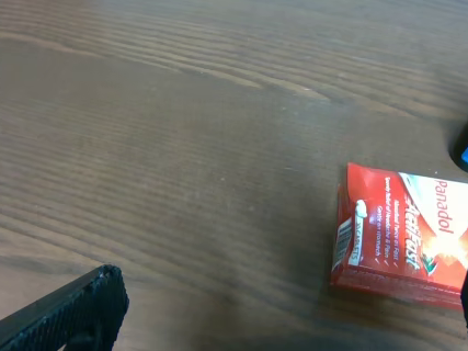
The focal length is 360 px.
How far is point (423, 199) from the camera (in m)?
0.21
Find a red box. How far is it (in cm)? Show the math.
Position in the image: (410, 226)
Opposite edges: (401, 297), (422, 176)
Size in the image = sqrt((422 - 401)^2 + (297 - 176)^2) = 123 px
True size ≈ 7.2 cm
Distance = focal length * true size / size in the image = 360 * 7.2 / 123 = 21.1 cm
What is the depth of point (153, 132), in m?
0.28
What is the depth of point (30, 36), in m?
0.35
